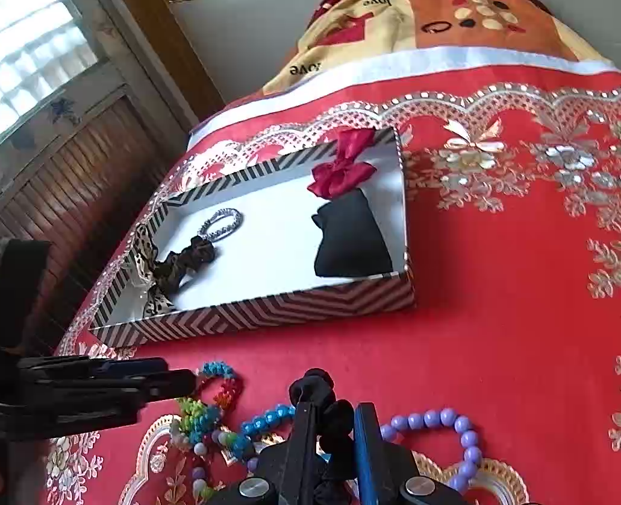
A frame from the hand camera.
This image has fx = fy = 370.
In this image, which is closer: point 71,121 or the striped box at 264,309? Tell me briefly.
The striped box at 264,309 is closest.
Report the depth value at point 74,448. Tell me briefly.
That's 28 cm.
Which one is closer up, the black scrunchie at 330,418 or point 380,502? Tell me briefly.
I'd say point 380,502.
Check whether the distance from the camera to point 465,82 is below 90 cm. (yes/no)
yes
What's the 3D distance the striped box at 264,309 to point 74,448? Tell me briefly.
My estimate is 25 cm.
